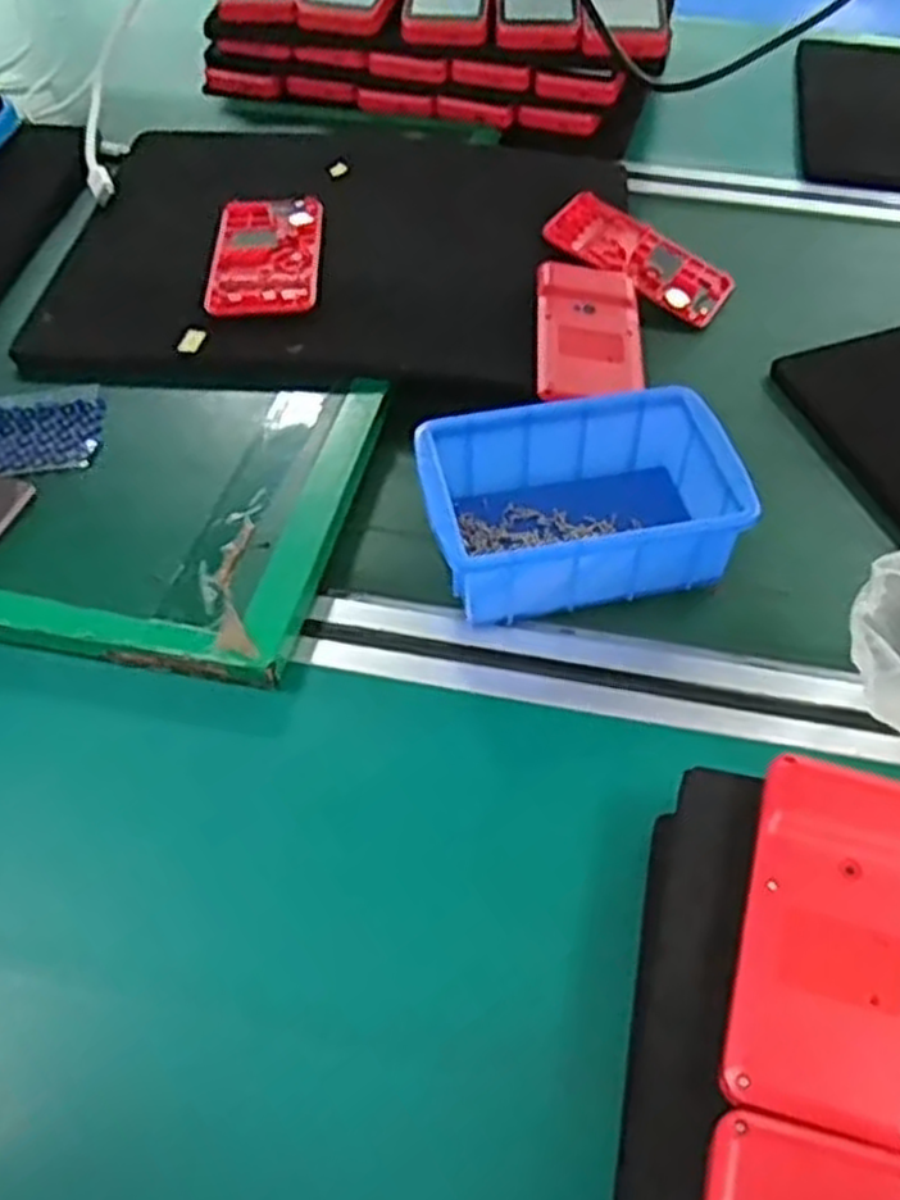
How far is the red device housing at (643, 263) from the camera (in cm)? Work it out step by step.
Edges: (558, 211), (723, 306)
Physical span ≈ 12.3 cm
Span in pixels = √((723 - 558)² + (306 - 211)²) = 190 px
Focal length ≈ 960 px
Depth = focal length × physical span / span in pixels = 960 × 12.3 / 190 = 62.1 cm
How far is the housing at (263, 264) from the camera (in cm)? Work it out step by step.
Edges: (265, 200), (265, 316)
Physical span ≈ 7.1 cm
Span in pixels = 316 - 200 = 116 px
Depth = focal length × physical span / span in pixels = 960 × 7.1 / 116 = 58.8 cm
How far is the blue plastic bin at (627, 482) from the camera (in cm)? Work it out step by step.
Edges: (430, 530), (749, 473)
Physical span ≈ 15.7 cm
Span in pixels = √((749 - 430)² + (530 - 473)²) = 324 px
Depth = focal length × physical span / span in pixels = 960 × 15.7 / 324 = 46.5 cm
